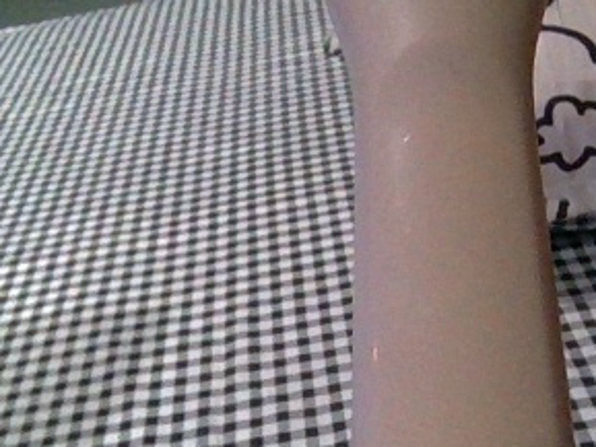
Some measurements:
the long beige handle at pixel [452, 279] range from camera	8.7 cm
deeper object, the similar beige handle at pixel [444, 217] vs the checked sheet at pixel [71, 336]	The checked sheet
farther one between the surface at [576, 91] and the surface at [287, 56]	The surface at [287, 56]
est. distance the long beige handle at pixel [452, 279] to the similar beige handle at pixel [444, 217]	0.8 cm
